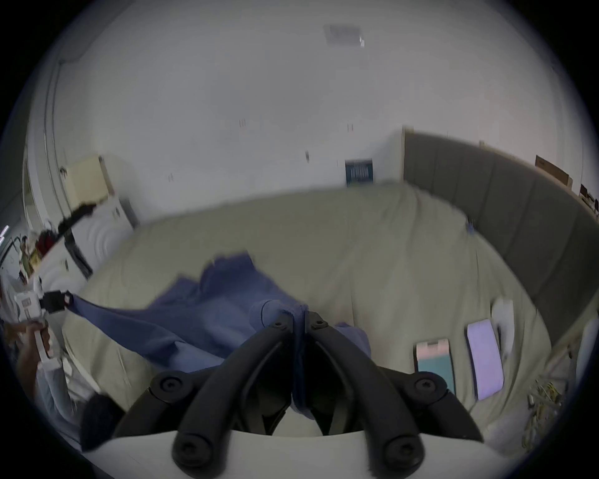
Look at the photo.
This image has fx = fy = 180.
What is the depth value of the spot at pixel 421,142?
651 millimeters.
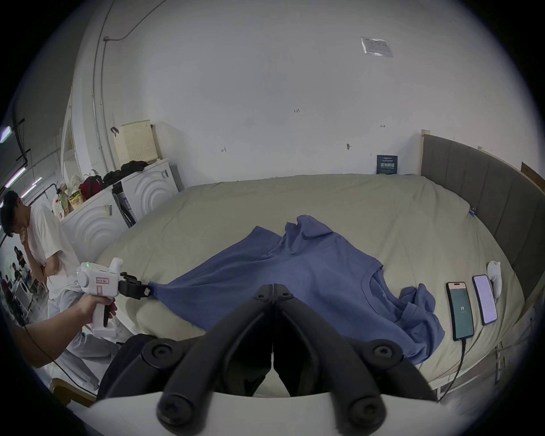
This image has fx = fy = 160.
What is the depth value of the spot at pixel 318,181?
942 millimeters.
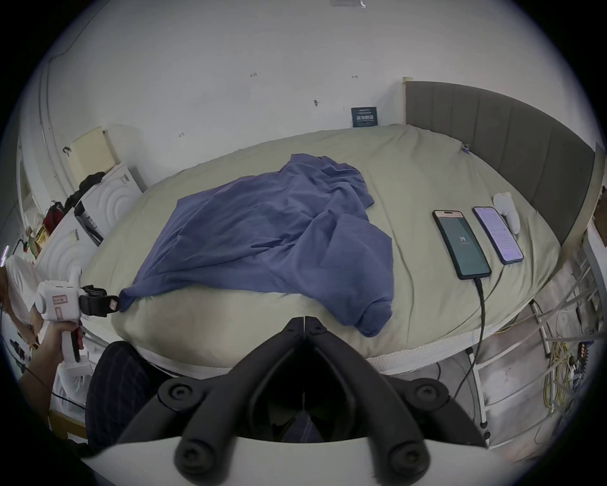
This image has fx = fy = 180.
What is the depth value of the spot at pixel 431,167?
427 millimeters.
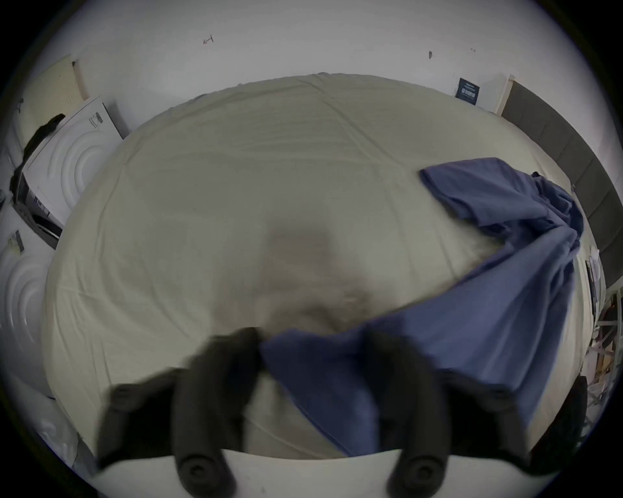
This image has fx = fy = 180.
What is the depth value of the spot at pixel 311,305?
130 millimeters.
